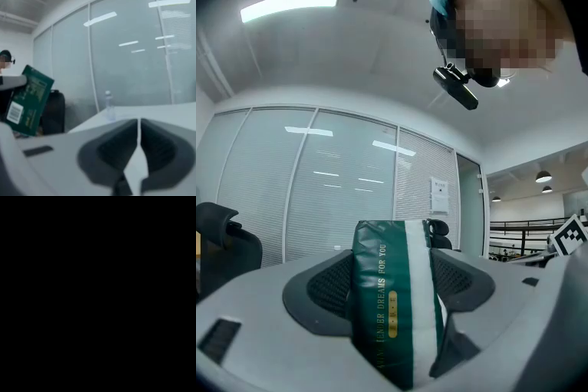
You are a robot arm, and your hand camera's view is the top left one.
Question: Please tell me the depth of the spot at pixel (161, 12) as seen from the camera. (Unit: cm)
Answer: about 67 centimeters

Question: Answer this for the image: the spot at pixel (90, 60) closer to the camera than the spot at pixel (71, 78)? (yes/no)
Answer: yes

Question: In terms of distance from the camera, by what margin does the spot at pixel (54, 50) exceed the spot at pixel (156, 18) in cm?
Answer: about 125 centimeters

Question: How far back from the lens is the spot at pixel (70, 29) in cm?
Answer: about 161 centimeters

